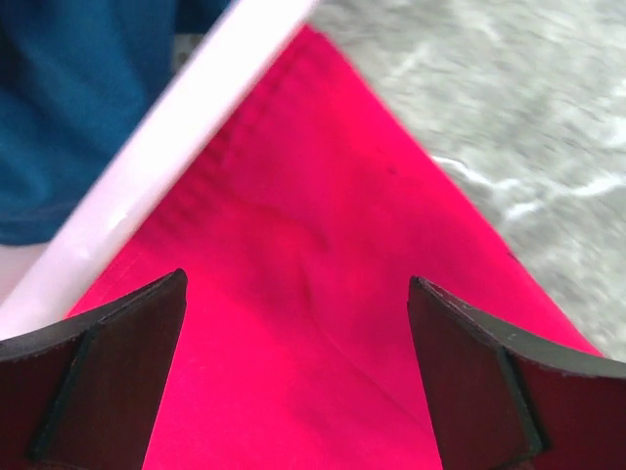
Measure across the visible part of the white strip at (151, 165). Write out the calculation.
Real size ≈ 1.4 cm
Opposite edges: (125, 144), (173, 182)
Size in pixels = √((173 - 125)² + (182 - 144)²) = 61 px
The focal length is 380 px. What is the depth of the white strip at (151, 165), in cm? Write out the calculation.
Depth = focal length · real size / size in pixels = 380 · 1.4 / 61 = 8.7 cm
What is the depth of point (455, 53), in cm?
18.5
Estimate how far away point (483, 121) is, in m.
0.191
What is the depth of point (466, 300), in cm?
20.5
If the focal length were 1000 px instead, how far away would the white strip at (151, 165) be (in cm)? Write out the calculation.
Depth = focal length · real size / size in pixels = 1000 · 1.4 / 61 = 23.0 cm
